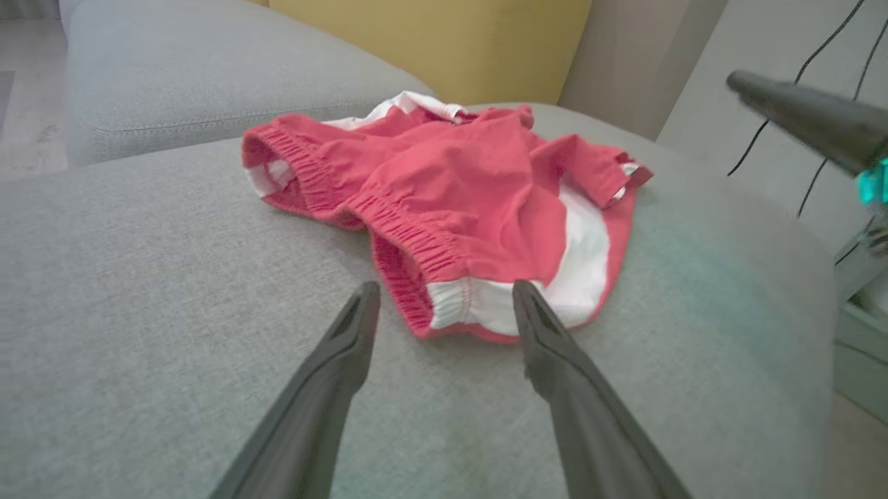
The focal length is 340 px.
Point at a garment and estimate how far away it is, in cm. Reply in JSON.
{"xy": [491, 206], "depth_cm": 19.0}
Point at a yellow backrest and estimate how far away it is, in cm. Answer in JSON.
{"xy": [488, 49], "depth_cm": 63.0}
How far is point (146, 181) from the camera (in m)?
0.225
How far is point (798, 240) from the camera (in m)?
0.356
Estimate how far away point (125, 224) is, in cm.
18.4
